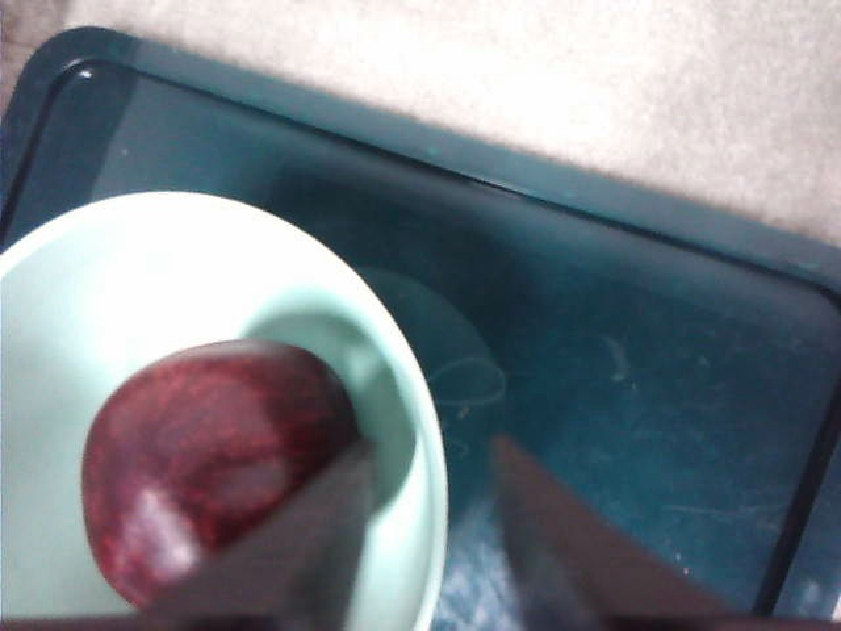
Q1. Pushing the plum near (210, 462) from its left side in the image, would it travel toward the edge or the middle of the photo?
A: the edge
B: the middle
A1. B

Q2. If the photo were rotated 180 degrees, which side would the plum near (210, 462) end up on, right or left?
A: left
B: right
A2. B

